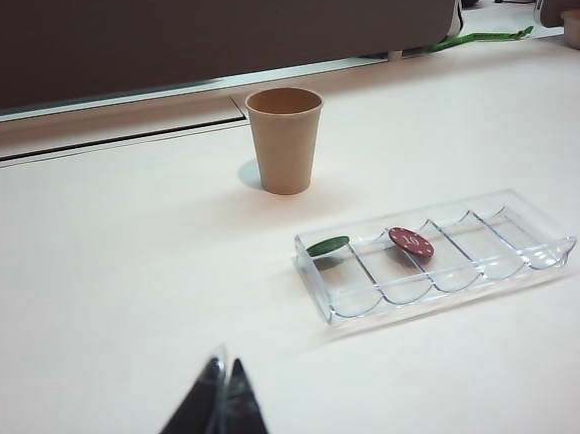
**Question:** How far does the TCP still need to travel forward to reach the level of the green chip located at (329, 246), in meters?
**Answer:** ~0.230 meters

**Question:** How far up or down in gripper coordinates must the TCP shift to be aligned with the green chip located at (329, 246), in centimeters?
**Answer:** 13.0 centimeters down

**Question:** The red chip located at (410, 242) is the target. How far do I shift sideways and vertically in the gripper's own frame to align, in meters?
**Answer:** 0.123 meters to the right, then 0.135 meters down

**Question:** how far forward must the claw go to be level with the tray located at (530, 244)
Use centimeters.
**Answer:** ~24.9 centimeters

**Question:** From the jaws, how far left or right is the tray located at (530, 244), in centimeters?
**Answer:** 22.4 centimeters to the right

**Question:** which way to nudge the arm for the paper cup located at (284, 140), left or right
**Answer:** right

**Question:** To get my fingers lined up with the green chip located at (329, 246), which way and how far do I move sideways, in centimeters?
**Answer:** 5.5 centimeters to the right

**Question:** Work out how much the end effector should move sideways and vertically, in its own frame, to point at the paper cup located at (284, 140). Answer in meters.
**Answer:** 0.022 meters to the right, then 0.078 meters down

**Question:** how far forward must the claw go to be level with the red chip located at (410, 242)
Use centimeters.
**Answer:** ~24.4 centimeters

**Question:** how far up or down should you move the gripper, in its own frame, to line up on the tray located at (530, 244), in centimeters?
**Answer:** 14.0 centimeters down

